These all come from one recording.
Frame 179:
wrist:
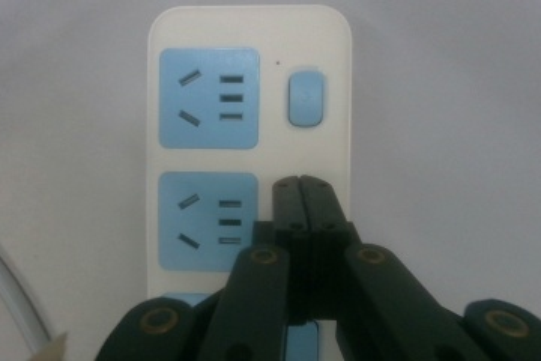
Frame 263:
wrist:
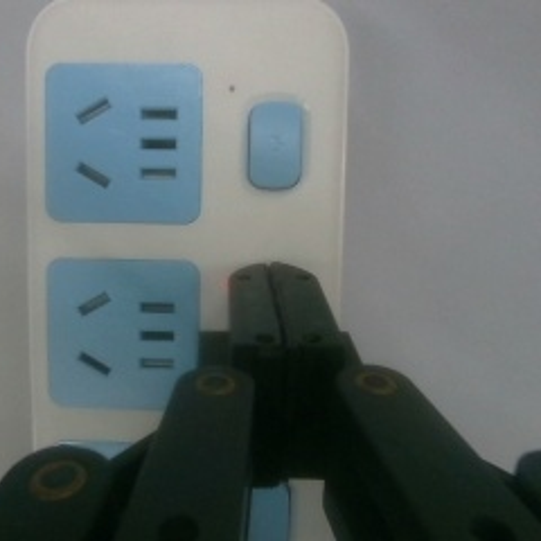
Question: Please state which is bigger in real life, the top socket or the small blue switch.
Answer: top socket

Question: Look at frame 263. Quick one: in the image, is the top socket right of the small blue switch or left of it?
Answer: left

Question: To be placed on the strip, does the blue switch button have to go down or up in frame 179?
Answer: up

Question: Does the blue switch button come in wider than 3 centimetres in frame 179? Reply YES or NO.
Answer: NO

